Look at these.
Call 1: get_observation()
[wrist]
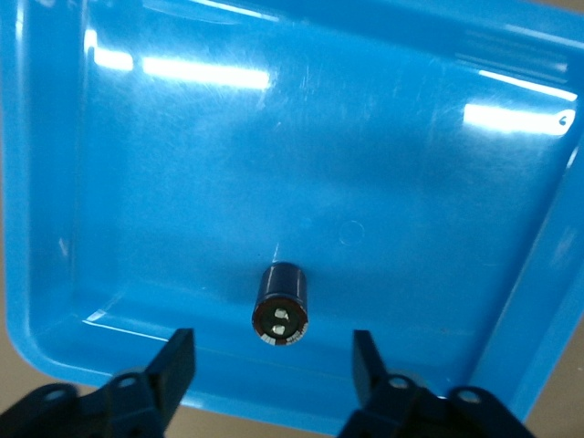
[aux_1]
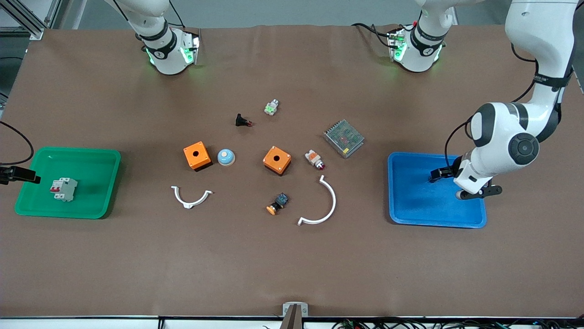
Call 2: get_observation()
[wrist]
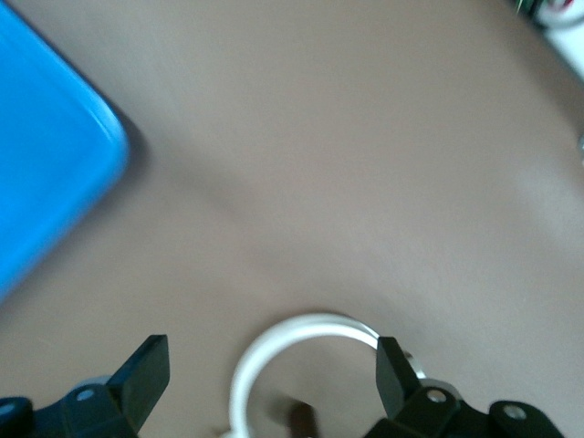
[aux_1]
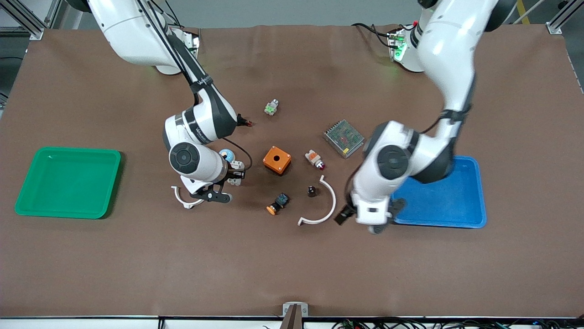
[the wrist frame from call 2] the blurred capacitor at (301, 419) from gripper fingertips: 20.7 cm
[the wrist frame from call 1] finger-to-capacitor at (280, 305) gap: 3.2 cm
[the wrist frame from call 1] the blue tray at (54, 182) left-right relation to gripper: left
